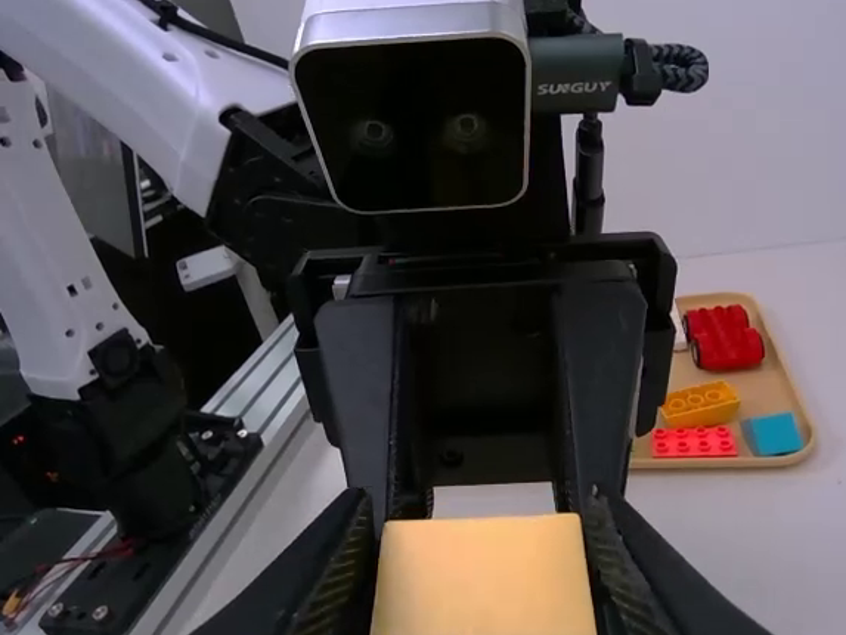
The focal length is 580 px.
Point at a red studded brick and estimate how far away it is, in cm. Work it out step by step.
Pixel: (694, 443)
Endpoints: (651, 442), (734, 442)
Span in pixels = 734 - 651 = 83 px
True span ≈ 6.3 cm
Distance from the camera = focal length * true span / span in pixels = 580 * 6.3 / 83 = 44.0 cm
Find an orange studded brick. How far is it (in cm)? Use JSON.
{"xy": [700, 402], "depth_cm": 49.2}
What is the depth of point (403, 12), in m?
0.10
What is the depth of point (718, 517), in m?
0.41
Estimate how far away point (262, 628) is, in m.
0.06
